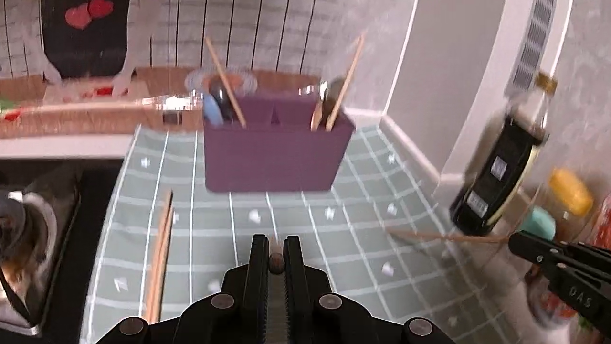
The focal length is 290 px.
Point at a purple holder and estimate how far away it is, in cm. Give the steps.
Location: (273, 155)
Edges: (204, 144), (347, 144)
Apparent size = 347 - 204 = 143 px
True size ≈ 17.9 cm
Depth = focal length * true size / apparent size = 290 * 17.9 / 143 = 36.3 cm
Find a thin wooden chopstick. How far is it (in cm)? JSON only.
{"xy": [152, 314], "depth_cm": 23.1}
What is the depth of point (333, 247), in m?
0.336
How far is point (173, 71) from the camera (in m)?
0.429
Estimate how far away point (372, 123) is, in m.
0.540
